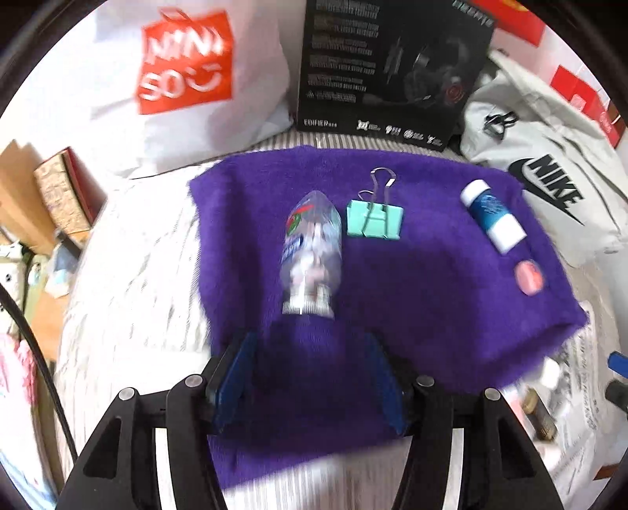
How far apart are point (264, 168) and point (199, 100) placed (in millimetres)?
84

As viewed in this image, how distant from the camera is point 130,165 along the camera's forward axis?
0.19m

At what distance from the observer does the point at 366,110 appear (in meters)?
0.23

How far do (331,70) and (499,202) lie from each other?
0.22 metres

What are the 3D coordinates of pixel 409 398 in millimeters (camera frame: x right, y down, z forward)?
(33, 42, 67)

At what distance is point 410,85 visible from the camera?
19.3 cm

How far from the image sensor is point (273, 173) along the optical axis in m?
0.18

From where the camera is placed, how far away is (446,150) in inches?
11.24

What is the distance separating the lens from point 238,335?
107 mm

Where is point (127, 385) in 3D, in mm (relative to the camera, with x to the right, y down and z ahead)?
(-127, 79, 117)

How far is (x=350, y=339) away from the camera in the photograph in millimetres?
143

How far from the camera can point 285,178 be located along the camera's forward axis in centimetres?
18.4

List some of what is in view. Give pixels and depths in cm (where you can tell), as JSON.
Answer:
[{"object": "mint binder clip", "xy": [375, 222], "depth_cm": 17.5}, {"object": "clear bottle", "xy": [312, 251]}, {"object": "blue-and-white tube", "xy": [493, 216], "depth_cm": 17.6}, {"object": "small pink jar", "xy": [529, 278]}]

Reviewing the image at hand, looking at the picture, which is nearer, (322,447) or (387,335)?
(322,447)

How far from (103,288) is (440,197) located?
32.9 cm

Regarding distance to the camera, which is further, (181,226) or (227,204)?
(181,226)

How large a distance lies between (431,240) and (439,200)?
0.06m

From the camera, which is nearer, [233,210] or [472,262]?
[233,210]
